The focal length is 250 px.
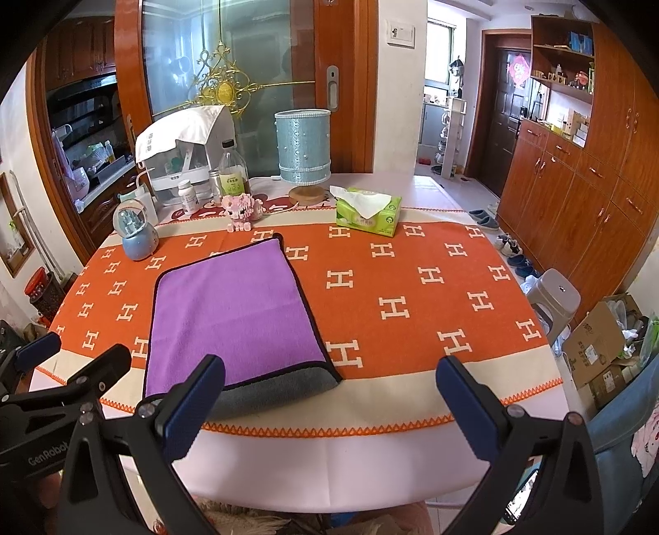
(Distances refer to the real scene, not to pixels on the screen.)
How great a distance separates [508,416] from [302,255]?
1.523 ft

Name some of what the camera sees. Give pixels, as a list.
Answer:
- stool (556, 296)

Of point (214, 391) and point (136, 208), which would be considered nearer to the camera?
point (214, 391)

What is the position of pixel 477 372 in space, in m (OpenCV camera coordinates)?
(0.220, 0.133, 0.312)

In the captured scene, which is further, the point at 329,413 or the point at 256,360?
the point at 256,360

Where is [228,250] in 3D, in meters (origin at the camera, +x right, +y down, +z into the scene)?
(-0.223, -0.072, 0.518)

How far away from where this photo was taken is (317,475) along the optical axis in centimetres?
23.0

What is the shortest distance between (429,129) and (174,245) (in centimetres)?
341.9

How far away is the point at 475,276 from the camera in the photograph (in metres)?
0.452

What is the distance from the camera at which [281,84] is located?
0.616 meters

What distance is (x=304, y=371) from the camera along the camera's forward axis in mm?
305

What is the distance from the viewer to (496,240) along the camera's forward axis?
1.731m

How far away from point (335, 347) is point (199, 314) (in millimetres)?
238

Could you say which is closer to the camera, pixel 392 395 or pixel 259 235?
pixel 392 395

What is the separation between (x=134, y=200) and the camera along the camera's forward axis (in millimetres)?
444

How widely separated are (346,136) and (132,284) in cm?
76.5

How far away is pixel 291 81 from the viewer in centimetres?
61.0

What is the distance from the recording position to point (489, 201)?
2308mm
